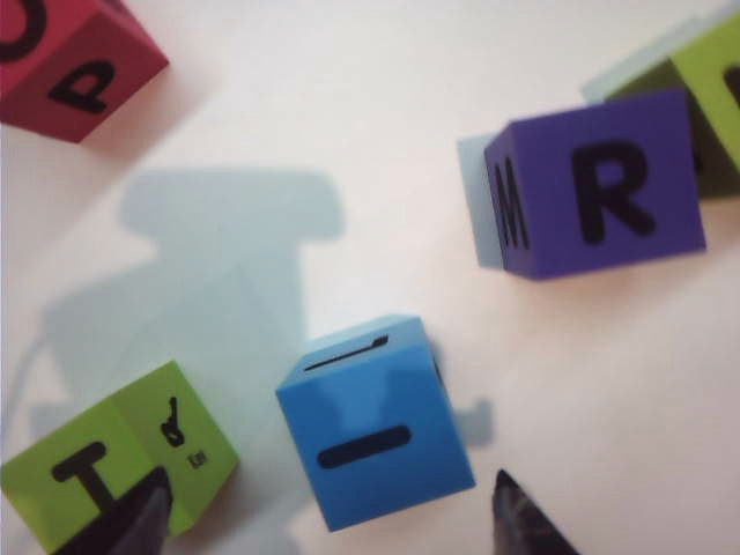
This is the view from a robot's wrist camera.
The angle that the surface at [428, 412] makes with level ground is 0°.
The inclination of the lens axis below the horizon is 83°.
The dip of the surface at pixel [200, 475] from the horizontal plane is 90°.
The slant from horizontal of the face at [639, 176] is 1°.
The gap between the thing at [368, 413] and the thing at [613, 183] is 3.6 centimetres.
